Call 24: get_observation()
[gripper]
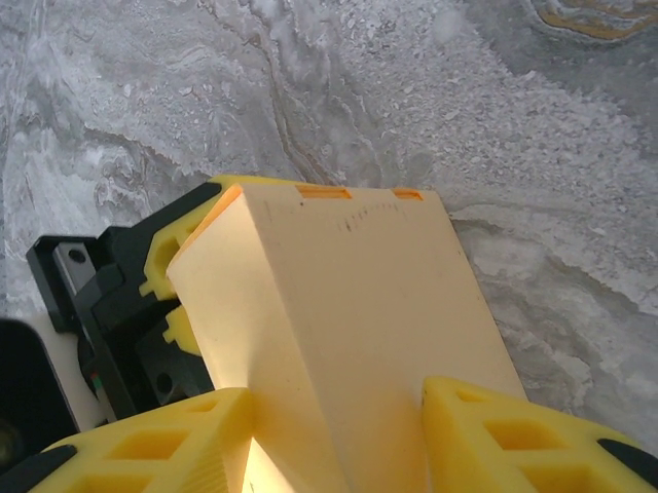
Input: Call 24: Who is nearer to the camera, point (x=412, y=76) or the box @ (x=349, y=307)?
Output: the box @ (x=349, y=307)
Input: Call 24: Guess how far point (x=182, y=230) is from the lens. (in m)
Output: 0.121 metres
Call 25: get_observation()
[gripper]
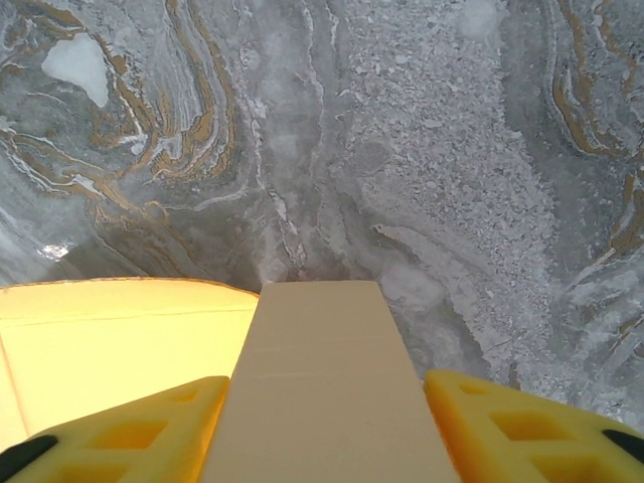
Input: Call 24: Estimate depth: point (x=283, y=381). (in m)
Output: 0.082 metres
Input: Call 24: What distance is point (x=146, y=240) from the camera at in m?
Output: 0.123 metres
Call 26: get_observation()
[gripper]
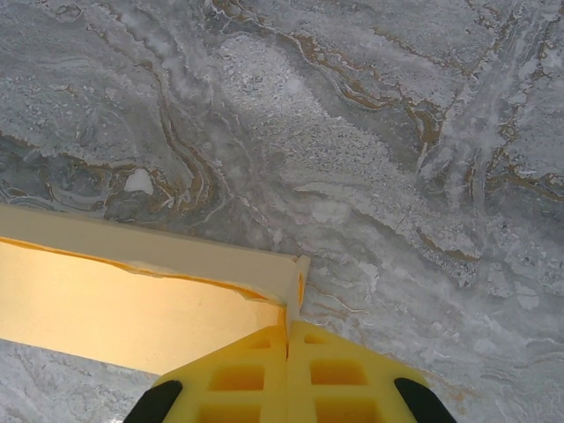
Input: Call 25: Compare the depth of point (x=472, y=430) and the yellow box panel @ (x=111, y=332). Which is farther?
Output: the yellow box panel @ (x=111, y=332)
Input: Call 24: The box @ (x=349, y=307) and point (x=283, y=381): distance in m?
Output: 0.022 metres
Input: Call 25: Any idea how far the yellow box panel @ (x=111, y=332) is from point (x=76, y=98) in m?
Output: 0.080 metres
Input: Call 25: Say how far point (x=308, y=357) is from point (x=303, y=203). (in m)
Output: 0.064 metres
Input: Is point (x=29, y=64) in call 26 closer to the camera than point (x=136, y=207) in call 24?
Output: yes
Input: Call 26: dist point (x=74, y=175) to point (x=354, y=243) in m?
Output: 0.203 metres
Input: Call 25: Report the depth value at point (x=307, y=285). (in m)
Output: 0.139 metres
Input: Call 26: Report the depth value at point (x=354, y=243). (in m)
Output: 0.217 metres
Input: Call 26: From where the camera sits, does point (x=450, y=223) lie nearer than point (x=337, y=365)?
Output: no
